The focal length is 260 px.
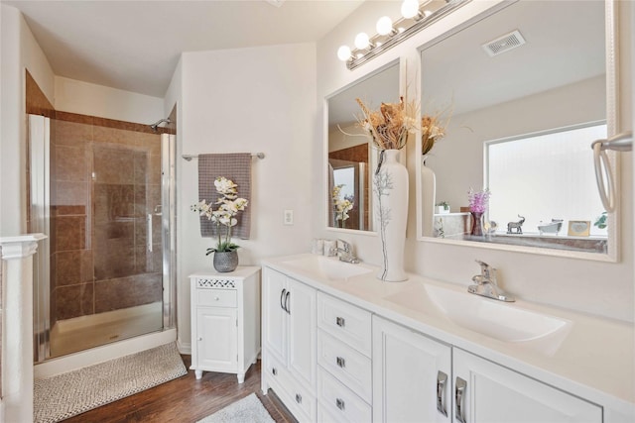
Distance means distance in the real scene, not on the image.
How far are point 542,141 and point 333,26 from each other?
62.1 inches

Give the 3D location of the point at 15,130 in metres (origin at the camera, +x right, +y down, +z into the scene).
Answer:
(-1.93, -0.52, 1.66)

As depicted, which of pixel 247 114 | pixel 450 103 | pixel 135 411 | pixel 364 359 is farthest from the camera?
pixel 247 114

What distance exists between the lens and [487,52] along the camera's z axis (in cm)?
108

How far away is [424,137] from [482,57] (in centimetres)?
38

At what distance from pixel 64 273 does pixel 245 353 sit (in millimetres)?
1951

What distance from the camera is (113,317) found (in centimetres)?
255

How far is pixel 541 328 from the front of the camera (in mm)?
817

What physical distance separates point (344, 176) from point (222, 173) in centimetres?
98

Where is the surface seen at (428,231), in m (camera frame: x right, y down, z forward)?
(0.54, 0.10, 1.28)

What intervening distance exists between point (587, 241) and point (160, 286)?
295 centimetres

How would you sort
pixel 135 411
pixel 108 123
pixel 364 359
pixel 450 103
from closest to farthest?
pixel 364 359
pixel 450 103
pixel 135 411
pixel 108 123

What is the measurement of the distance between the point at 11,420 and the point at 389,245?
1981 millimetres

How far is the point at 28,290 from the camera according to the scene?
1.29m

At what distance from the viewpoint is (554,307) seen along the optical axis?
0.87 metres

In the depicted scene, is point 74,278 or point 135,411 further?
point 74,278

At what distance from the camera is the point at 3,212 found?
162 cm

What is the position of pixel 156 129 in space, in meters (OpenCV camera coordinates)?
(-1.62, -0.83, 2.61)

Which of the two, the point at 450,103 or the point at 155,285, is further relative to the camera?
the point at 155,285

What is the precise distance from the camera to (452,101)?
1.20 m

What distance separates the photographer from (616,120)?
0.77 metres

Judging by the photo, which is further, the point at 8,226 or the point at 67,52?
the point at 67,52

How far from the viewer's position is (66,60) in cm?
229
